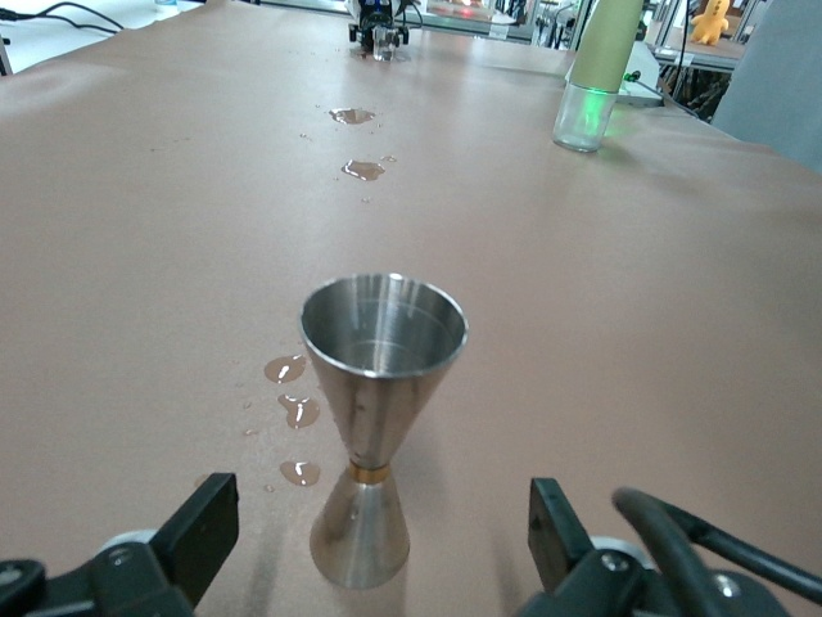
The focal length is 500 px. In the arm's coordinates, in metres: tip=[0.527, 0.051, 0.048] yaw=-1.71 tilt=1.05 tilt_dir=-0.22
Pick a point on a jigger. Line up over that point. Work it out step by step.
Jigger: at (374, 424)
Spot straight below the gripper: (383, 502)
Error right in the image ≈ -0.005 m
Error up in the image ≈ 0.000 m
Image right, in the arm's axes = (cos(yaw), sin(yaw)) = (cos(-1.71), sin(-1.71)) = (-0.139, -0.990)
Image up, in the arm's axes = (-sin(yaw), cos(yaw)) = (0.990, -0.139)
Move = error right × image right + error up × image up = -0.005 × (-0.139, -0.990) + 0.000 × (0.990, -0.139) = (0.001, 0.005) m
Goal = tip + move = (0.527, 0.051) + (0.001, 0.005) = (0.528, 0.056) m
Length of the move = √(0.001² + 0.005²) = 0.005 m
Lined up already (within 0.02 m)? 0.005 < 0.02, so yes
